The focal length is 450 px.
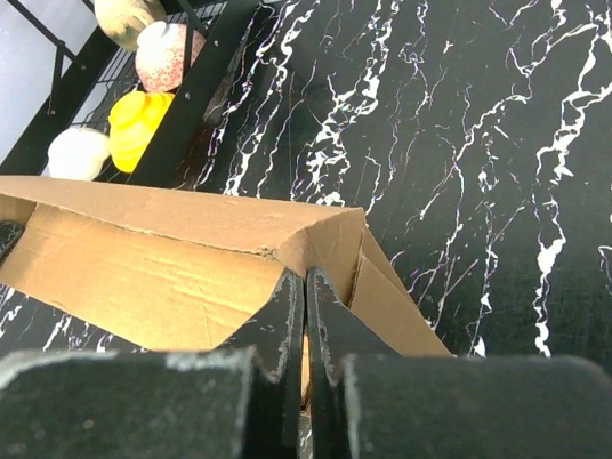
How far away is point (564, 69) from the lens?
365 millimetres

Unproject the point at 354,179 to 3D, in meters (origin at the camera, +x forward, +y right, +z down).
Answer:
(0.419, 0.045, -0.047)

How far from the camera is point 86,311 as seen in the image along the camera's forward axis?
240 mm

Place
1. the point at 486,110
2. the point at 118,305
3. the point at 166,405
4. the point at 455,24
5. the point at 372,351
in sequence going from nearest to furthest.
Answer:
the point at 166,405
the point at 372,351
the point at 118,305
the point at 486,110
the point at 455,24

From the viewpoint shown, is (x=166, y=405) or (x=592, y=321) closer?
(x=166, y=405)

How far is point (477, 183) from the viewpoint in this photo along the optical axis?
357 mm

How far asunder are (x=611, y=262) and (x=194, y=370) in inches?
12.83

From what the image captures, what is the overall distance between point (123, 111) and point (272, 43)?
0.691 ft

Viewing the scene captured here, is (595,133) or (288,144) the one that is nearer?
(595,133)

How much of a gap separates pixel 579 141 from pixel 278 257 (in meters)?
0.307

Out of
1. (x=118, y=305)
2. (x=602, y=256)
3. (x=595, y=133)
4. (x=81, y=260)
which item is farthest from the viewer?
(x=595, y=133)

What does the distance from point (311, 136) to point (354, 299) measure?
33.7 centimetres

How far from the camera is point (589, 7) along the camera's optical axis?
1.248 feet

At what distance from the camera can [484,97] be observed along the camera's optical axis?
0.391 m

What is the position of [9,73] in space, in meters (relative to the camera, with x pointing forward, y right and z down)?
(0.663, -0.444, -0.234)

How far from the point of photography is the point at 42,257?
28.0cm

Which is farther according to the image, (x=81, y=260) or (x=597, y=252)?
(x=597, y=252)

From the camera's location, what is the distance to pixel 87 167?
0.591 m

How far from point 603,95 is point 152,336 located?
1.192 ft

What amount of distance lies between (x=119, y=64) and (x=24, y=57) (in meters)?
0.138

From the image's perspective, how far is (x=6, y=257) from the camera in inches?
11.77

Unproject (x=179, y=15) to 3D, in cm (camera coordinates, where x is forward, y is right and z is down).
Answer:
(72.3, -20.7, -35.1)

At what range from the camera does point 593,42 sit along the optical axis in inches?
14.31
